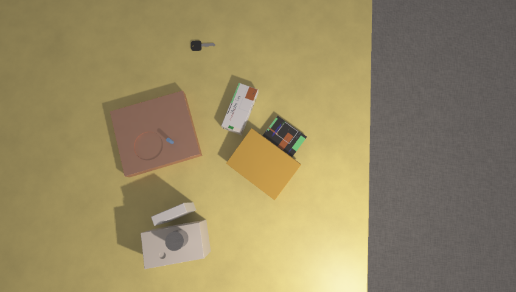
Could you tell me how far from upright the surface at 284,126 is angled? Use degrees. 90
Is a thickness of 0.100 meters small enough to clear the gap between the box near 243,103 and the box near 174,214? yes
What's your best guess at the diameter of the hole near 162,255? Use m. 0.010
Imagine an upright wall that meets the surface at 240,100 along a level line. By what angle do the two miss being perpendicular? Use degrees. 0
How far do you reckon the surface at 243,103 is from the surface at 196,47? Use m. 0.151
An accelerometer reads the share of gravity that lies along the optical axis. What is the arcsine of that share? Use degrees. 80
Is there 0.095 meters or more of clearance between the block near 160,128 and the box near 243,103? no
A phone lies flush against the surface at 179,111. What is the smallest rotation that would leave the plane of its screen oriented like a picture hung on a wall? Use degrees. 90
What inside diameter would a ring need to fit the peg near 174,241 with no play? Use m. 0.027
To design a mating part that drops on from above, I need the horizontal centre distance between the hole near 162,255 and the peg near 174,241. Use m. 0.036
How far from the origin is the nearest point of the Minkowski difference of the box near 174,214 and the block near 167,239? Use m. 0.007
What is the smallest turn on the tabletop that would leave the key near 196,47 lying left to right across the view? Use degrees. 2
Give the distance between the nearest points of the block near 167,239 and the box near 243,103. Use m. 0.162
